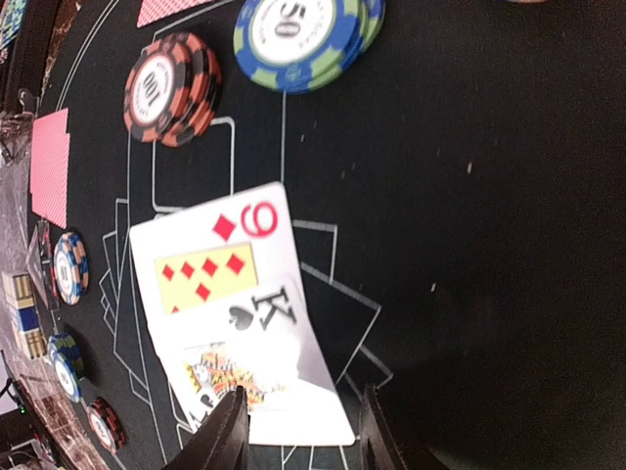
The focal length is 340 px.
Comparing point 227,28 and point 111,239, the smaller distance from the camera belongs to point 227,28.
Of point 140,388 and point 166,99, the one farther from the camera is point 140,388.
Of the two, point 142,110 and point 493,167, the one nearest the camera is point 493,167.
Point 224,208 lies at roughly 11 centimetres from the camera.
